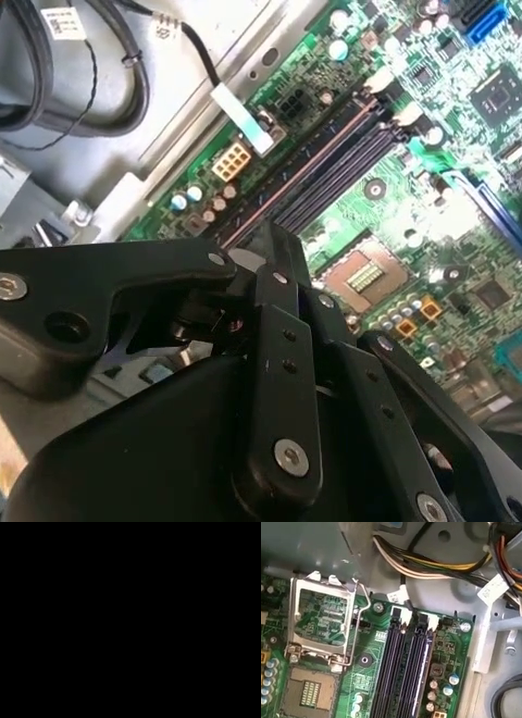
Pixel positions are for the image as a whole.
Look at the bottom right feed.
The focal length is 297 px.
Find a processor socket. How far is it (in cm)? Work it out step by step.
Location: (312, 691)
Endpoints: (285, 690), (335, 700)
Apparent size = sqrt((335 - 285)^2 + (700 - 690)^2) = 51 px
Physical size: about 4.1 cm
Distance from the camera = focal length * physical size / apparent size = 297 * 4.1 / 51 = 23.9 cm
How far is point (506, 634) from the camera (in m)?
0.26
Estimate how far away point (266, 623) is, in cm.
23.4
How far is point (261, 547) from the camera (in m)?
0.18
